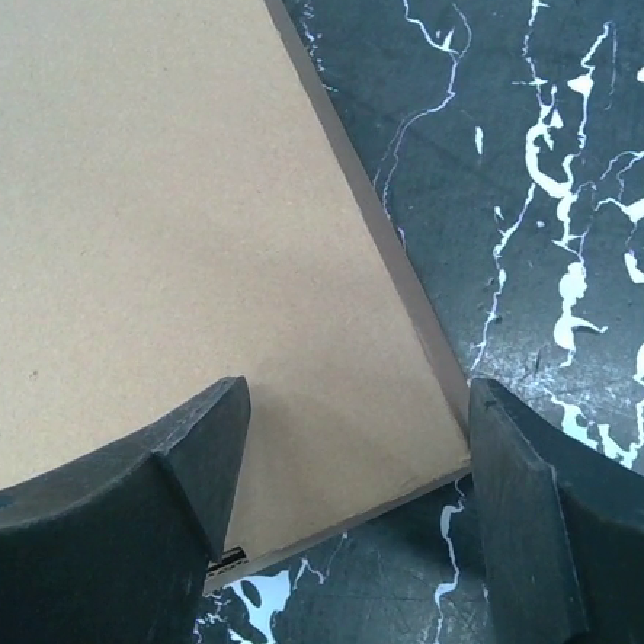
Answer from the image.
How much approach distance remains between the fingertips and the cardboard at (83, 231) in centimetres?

5.3

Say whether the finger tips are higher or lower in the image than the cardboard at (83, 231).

Lower.

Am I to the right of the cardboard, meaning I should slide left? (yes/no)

Yes.

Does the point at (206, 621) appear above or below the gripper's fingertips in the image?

Below.

